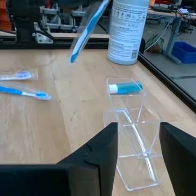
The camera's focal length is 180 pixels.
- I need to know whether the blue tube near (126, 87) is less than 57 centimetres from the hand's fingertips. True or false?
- true
